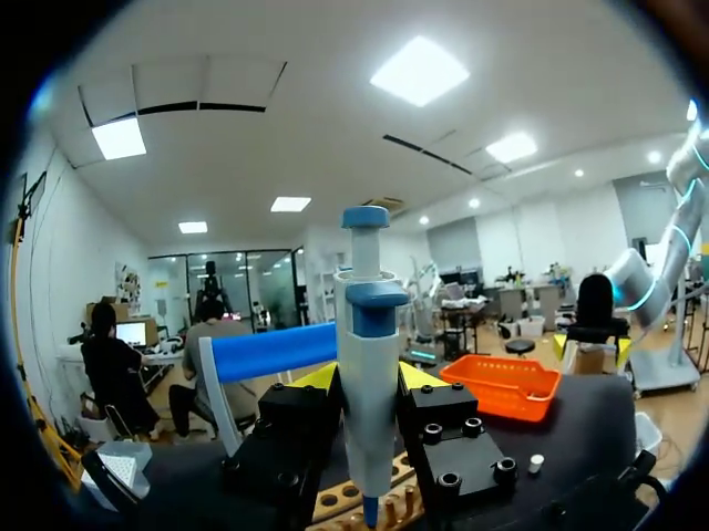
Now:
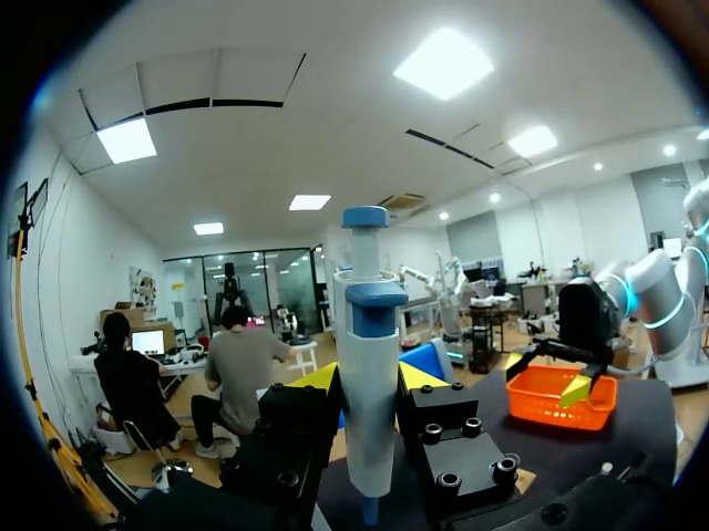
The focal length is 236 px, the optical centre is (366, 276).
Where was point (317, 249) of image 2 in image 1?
[299, 251]
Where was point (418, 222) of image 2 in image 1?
[397, 227]
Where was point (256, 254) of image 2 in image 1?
[239, 255]
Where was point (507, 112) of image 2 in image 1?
[484, 118]
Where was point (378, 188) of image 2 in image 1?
[358, 192]
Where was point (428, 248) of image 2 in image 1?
[407, 252]
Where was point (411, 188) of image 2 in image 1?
[390, 192]
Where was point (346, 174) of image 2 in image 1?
[325, 177]
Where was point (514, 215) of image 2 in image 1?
[494, 220]
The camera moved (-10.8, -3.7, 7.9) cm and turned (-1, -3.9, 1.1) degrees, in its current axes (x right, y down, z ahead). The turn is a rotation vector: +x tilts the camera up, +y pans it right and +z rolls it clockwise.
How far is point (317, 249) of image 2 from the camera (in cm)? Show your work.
In image 1: (299, 251)
Lens distortion: small
Without the rotation = (299, 251) rotated by (1, 3.9, -1.1) degrees = (315, 248)
Shift in x = 315 - 317 = -2 px, too small to triangulate
Depth by eye ≈ 619.2 cm
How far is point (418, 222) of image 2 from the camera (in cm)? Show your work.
In image 1: (397, 227)
Lens distortion: small
Without the rotation = (397, 227) rotated by (1, 3.9, -1.1) degrees = (413, 221)
Shift in x = 413 - 418 = -5 px, too small to triangulate
Depth by eye ≈ 563.2 cm
